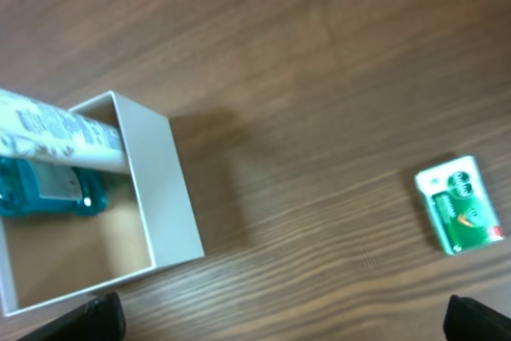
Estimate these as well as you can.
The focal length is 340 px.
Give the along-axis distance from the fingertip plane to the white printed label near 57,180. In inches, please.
That'd be 10.8 in.
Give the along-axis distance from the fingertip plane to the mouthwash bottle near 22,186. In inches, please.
That'd be 9.1 in.
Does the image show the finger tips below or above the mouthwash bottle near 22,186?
The finger tips appear below the mouthwash bottle near 22,186 in the image.
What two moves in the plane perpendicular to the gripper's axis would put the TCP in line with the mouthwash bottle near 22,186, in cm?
Move the gripper 27.4 cm left and 6.8 cm down.
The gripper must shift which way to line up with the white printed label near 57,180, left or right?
Going by the photo, left.
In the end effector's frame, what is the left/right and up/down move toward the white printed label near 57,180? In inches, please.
Move 10.6 in left and 3.2 in down.
